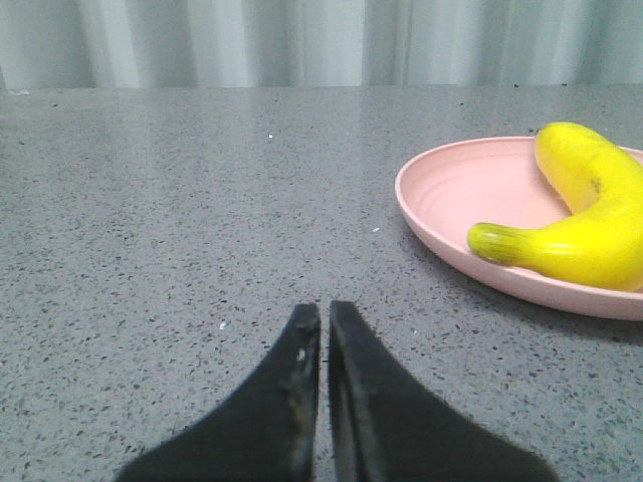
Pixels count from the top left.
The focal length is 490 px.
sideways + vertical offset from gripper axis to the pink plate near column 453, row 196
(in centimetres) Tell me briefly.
Shift 9.0 centimetres right and 2.8 centimetres down.
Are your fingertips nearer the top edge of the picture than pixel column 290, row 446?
Yes.
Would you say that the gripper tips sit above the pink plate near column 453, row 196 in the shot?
No.
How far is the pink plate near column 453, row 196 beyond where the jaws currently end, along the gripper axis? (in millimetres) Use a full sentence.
The forward distance from the fingertips along the tool axis to the pink plate near column 453, row 196 is 214 millimetres.
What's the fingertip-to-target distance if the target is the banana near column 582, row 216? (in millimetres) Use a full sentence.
The separation between the fingertips and the banana near column 582, row 216 measures 165 millimetres.
